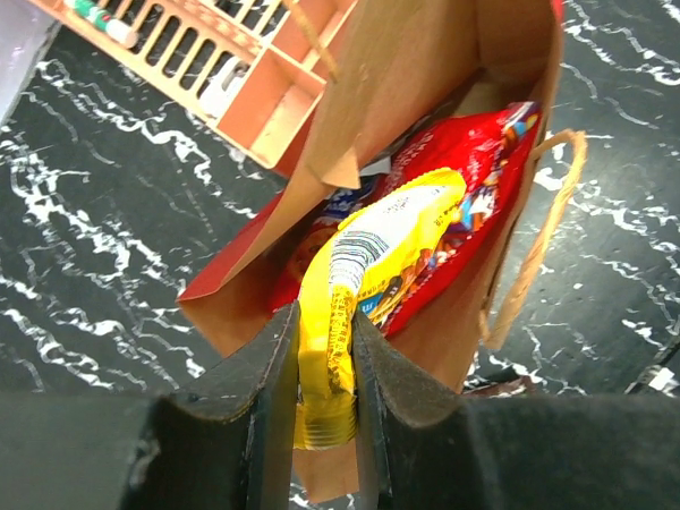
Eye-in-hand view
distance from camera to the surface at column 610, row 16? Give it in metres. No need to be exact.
0.41 m
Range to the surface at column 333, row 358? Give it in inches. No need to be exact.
5 in
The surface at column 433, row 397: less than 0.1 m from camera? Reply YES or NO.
YES
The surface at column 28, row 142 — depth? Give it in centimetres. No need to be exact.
49 cm
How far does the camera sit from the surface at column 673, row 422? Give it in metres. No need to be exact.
0.03 m
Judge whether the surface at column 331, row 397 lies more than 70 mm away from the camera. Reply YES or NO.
YES
